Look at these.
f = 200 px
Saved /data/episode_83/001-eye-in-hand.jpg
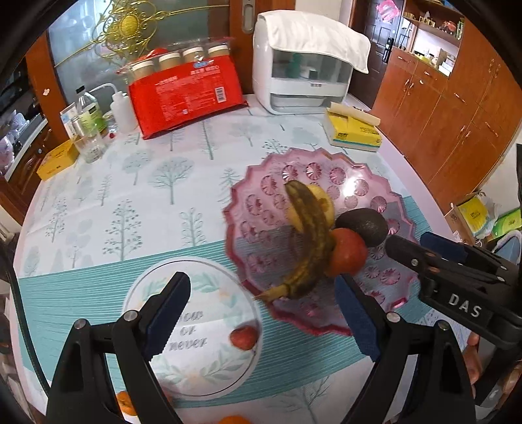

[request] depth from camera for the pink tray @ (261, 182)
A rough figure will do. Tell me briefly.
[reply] Roughly 28 centimeters.
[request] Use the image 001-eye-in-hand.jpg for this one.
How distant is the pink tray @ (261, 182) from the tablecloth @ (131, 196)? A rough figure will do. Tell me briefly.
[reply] Best guess: 25 centimeters.
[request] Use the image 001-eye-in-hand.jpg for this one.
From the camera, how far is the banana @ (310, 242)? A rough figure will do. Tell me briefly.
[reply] The banana @ (310, 242) sits about 22 centimeters away.
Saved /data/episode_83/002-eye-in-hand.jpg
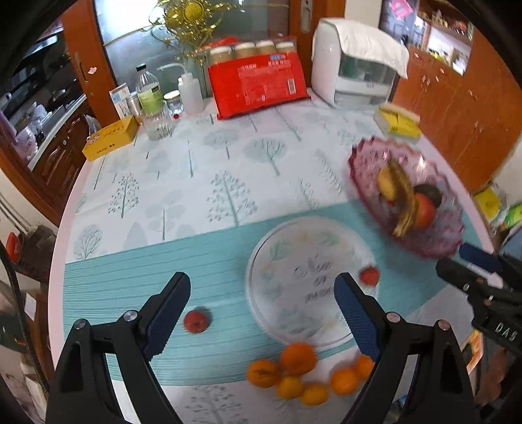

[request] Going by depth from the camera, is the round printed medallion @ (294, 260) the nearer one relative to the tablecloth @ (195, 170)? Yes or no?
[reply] Yes
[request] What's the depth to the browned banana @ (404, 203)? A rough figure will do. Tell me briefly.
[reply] Estimated at 26 centimeters.
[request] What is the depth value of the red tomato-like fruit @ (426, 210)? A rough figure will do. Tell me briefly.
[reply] Approximately 25 centimeters.
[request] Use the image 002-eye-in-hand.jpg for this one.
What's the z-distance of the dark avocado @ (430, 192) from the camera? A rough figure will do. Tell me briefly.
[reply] I'd estimate 27 centimeters.
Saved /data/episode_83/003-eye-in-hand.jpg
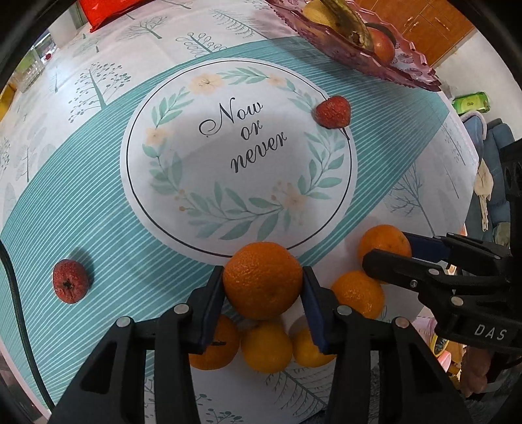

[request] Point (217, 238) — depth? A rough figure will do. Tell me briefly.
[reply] It's about 13 centimeters away.
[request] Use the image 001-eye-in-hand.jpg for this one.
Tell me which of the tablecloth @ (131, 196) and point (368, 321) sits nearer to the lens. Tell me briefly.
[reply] Point (368, 321) is closer to the camera.
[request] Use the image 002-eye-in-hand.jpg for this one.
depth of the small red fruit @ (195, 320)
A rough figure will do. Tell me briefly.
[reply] Depth: 22 centimeters.
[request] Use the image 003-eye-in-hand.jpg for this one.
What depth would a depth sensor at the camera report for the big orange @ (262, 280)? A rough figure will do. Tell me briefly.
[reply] The camera is 9 centimeters from the big orange @ (262, 280).
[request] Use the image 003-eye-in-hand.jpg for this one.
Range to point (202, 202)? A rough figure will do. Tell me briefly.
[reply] Around 13 centimeters.
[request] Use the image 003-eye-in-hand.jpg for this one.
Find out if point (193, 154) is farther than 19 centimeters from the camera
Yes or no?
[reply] No
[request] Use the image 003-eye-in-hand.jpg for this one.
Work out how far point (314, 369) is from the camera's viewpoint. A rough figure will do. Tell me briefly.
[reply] I'd say 13 centimeters.
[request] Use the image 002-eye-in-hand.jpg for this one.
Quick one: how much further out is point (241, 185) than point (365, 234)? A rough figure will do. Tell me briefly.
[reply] 6 centimeters more distance.
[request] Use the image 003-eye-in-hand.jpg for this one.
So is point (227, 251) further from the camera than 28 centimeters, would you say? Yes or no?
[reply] No
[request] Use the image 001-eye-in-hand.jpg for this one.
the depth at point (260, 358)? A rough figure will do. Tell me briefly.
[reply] I'd estimate 21 centimeters.
